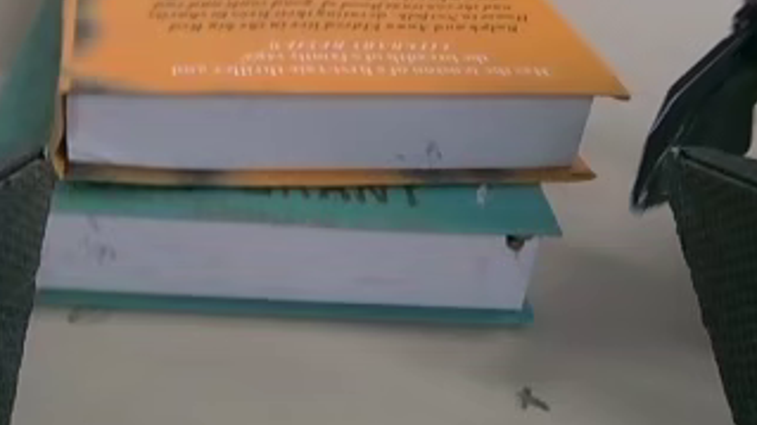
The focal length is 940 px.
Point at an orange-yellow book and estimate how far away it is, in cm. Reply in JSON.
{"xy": [281, 8], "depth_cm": 28.9}
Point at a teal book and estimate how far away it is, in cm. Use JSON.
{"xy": [444, 255], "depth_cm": 25.1}
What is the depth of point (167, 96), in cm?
24.1
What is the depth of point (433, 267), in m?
0.252
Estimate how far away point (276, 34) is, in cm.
27.2
